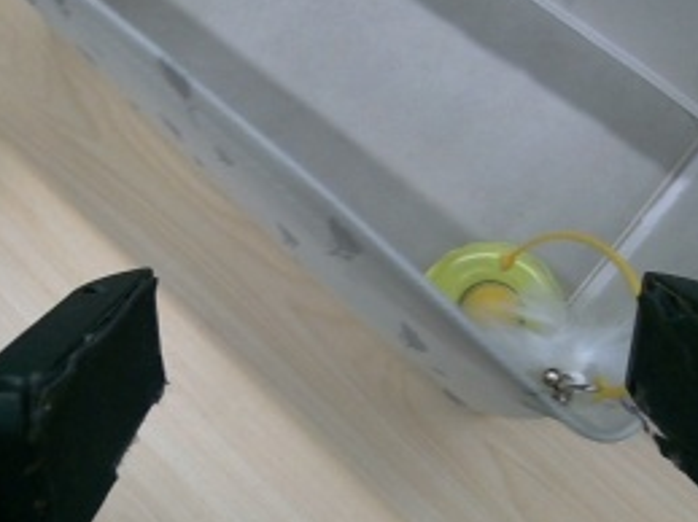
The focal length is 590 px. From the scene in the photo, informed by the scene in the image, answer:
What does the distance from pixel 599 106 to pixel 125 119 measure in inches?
13.97

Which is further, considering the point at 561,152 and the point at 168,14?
the point at 168,14

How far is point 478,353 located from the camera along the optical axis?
0.696 feet

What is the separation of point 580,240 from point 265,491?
27.0 cm

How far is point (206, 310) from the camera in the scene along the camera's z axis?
410mm

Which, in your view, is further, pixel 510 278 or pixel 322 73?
pixel 322 73

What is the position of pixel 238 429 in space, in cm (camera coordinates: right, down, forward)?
(-7.4, 11.2, 38.9)

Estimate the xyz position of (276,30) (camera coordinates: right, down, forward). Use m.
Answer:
(-0.056, -0.179, 0.454)

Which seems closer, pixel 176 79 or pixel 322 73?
pixel 176 79

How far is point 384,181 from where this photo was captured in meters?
0.42

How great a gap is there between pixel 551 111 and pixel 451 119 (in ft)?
0.24

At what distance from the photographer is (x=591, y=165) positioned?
41.6cm

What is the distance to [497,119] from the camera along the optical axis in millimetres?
428

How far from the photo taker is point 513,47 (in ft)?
1.45

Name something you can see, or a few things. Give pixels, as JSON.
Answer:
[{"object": "thin yellow cord", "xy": [569, 238]}, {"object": "small metal clip", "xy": [561, 380]}]

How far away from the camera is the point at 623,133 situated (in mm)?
420

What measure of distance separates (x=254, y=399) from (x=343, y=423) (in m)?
0.06

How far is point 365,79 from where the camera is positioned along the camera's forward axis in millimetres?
441
